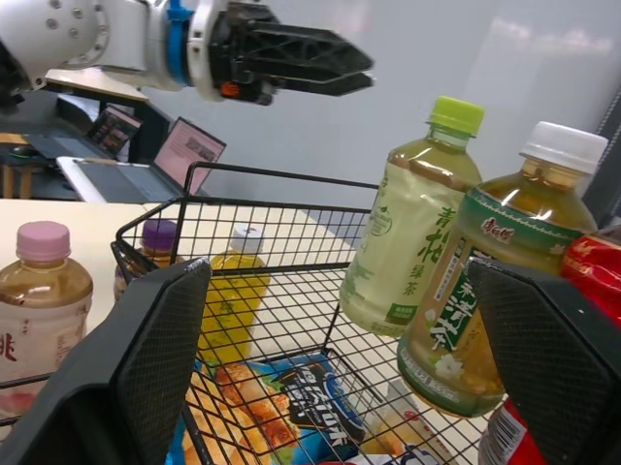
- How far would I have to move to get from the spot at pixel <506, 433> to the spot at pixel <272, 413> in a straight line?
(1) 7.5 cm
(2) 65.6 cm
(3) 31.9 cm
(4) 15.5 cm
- 4
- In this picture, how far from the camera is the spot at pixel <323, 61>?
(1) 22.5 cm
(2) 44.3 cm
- 1
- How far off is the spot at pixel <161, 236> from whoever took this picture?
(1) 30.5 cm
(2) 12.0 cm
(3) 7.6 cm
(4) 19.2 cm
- 1
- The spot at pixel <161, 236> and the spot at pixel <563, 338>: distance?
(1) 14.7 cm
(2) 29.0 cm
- 2
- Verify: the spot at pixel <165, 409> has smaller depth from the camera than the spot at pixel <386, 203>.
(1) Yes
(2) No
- 1
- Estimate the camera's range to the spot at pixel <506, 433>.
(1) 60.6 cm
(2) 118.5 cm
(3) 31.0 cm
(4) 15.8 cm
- 4
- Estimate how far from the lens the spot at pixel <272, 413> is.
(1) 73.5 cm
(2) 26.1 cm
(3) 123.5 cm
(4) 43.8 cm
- 2
